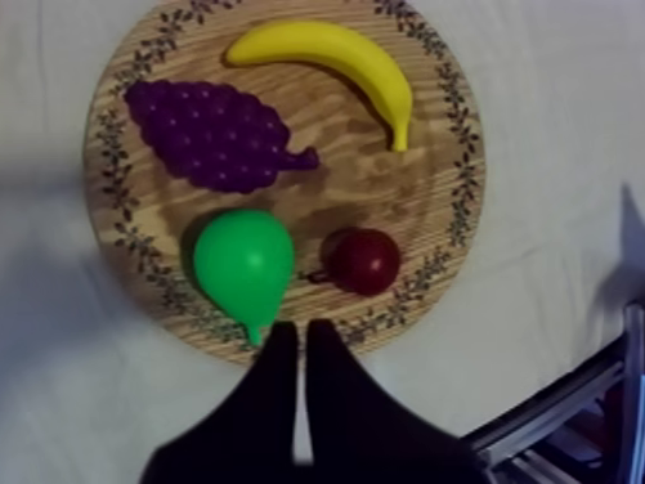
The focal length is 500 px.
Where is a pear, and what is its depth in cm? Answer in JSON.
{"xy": [243, 264], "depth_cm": 33.0}
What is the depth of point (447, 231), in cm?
41.5
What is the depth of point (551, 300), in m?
0.462
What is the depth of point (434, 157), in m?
0.413
